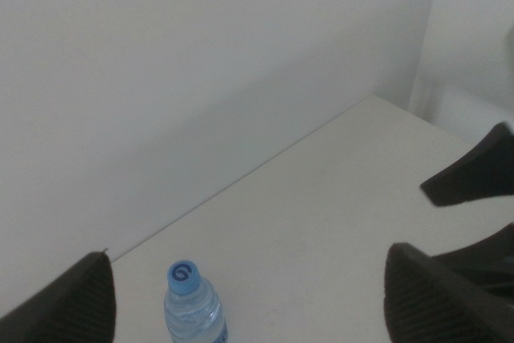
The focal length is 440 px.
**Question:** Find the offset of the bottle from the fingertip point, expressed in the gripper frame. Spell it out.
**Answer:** Four centimetres left, twenty-three centimetres down, twenty-seven centimetres forward

